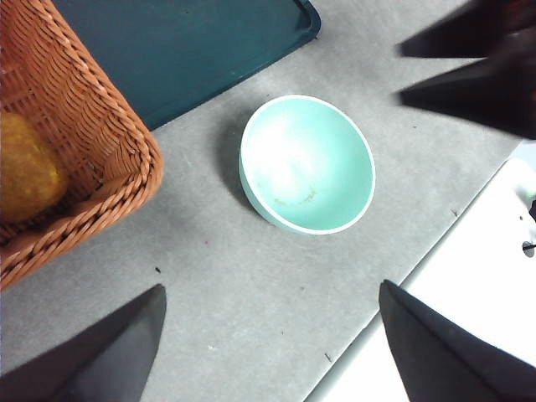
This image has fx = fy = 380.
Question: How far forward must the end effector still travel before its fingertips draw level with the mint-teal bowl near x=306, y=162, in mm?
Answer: 258 mm from the fingertips.

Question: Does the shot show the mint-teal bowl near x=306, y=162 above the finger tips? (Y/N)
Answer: Y.

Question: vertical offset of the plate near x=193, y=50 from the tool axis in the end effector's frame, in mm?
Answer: The gripper's vertical error to the plate near x=193, y=50, expressed in its own frame, is 78 mm up.

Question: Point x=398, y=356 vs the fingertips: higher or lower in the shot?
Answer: In the shot, point x=398, y=356 appears lower than the fingertips.

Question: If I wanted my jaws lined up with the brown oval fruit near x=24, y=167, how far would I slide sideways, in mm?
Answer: I'd say 151 mm left.

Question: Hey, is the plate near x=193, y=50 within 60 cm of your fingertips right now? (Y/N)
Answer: Y

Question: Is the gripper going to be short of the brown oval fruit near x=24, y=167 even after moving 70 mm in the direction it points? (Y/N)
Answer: Y

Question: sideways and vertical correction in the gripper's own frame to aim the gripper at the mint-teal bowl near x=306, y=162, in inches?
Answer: Move the gripper 1.2 in right and 0.9 in down.

